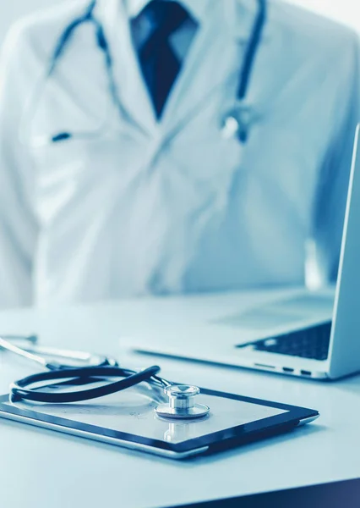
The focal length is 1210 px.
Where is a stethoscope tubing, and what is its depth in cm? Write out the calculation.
Location: (81, 375)
Edge pixels: (10, 392), (159, 370)
Size in the image = sqrt((159 - 10)**2 + (392 - 370)**2) = 151 px
Physical size ~ 13.2 cm
Distance from the camera = focal length * physical size / size in the image = 1210 * 13.2 / 151 = 105.8 cm
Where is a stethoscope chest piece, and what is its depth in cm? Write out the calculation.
Location: (182, 403)
Edge pixels: (155, 407), (209, 408)
Size in the image = sqrt((209 - 155)**2 + (408 - 407)**2) = 54 px
Physical size ~ 4.5 cm
Distance from the camera = focal length * physical size / size in the image = 1210 * 4.5 / 54 = 100.8 cm
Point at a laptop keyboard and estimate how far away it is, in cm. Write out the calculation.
Location: (300, 343)
Edge pixels: (254, 347), (329, 339)
Size in the image = sqrt((329 - 254)**2 + (347 - 339)**2) = 75 px
Physical size ~ 8.1 cm
Distance from the camera = focal length * physical size / size in the image = 1210 * 8.1 / 75 = 130.7 cm
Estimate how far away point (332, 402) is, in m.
1.120
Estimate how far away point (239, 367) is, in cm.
126.6
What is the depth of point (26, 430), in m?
1.018
